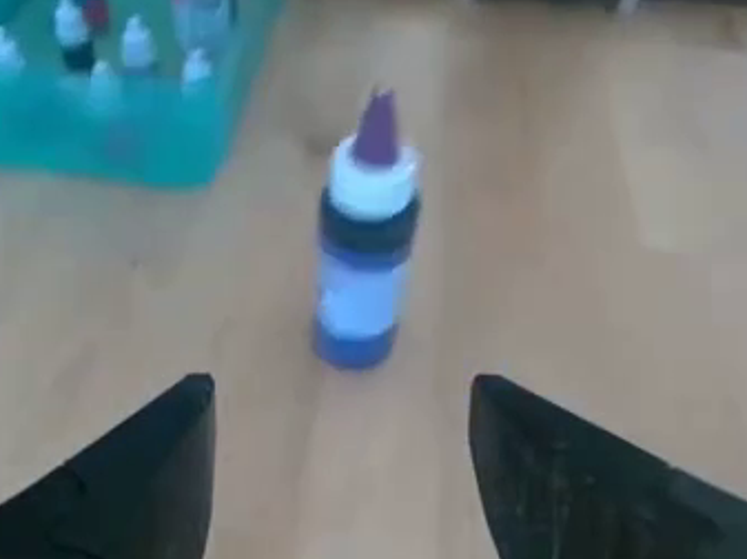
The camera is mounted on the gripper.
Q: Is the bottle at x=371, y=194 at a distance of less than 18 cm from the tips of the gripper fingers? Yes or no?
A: Yes
